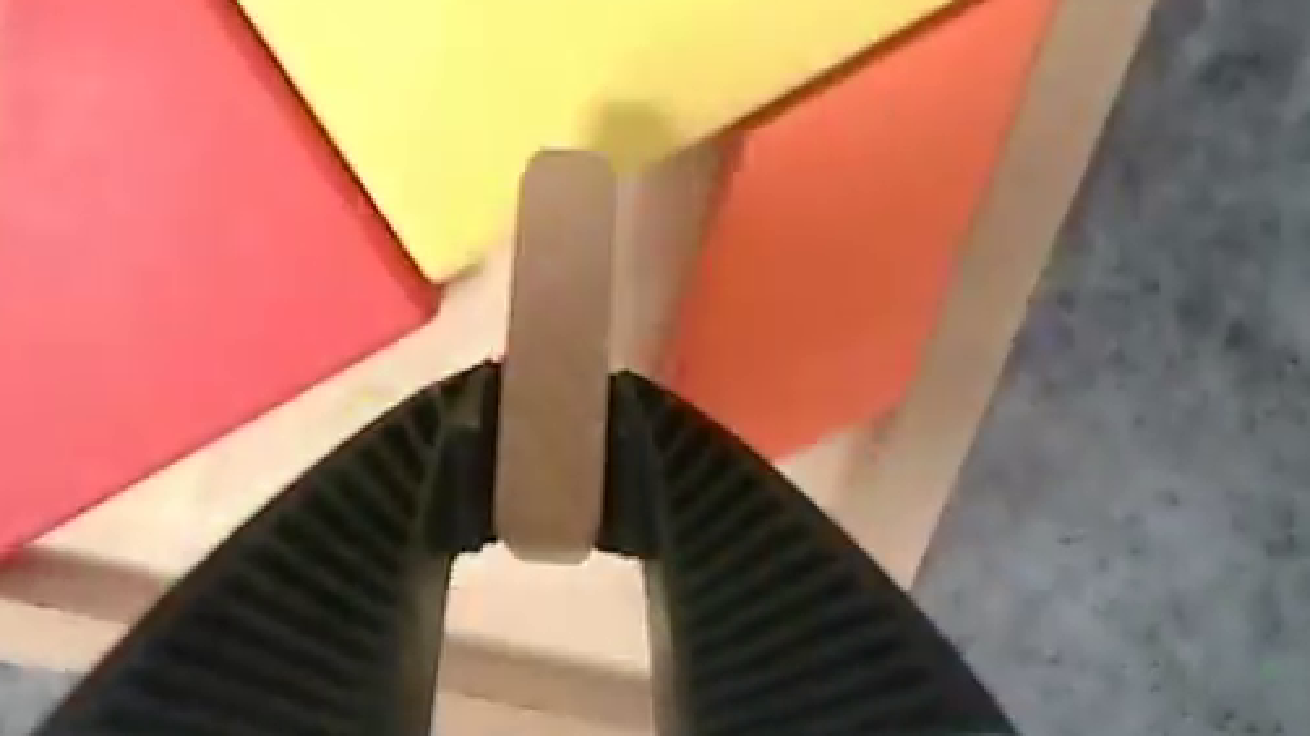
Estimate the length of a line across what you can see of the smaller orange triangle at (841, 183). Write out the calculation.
Actual span ≈ 2.6 cm
Edge pixels: (738, 145), (965, 230)
Span in the image = √((965 - 738)² + (230 - 145)²) = 242 px
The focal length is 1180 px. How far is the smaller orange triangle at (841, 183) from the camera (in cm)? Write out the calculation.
Depth = focal length · actual span / span in the image = 1180 · 2.6 / 242 = 12.7 cm
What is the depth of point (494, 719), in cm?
14.9
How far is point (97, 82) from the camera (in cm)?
12.2
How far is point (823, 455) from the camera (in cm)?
13.8
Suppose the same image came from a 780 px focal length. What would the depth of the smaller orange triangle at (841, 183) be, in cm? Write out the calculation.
Depth = focal length · actual span / span in the image = 780 · 2.6 / 242 = 8.4 cm
